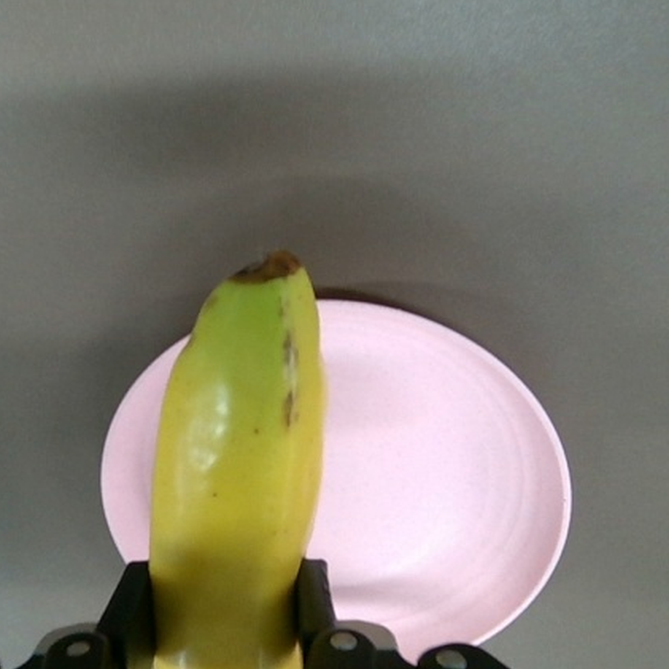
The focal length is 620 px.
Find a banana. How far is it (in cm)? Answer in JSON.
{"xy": [239, 493], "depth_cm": 12.8}
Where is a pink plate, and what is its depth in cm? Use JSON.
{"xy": [437, 479], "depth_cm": 26.8}
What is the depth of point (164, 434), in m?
0.14
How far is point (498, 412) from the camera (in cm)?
24.3
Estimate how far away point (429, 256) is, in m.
0.23
